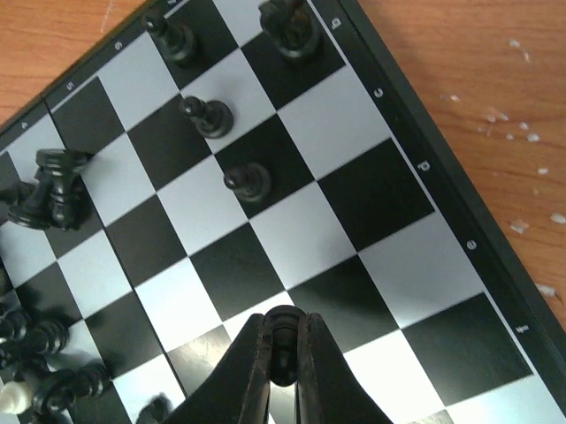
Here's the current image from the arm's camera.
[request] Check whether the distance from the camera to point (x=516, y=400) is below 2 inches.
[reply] no
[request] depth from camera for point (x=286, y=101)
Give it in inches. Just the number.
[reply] 5.3
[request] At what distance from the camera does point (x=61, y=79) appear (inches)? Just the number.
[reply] 6.4
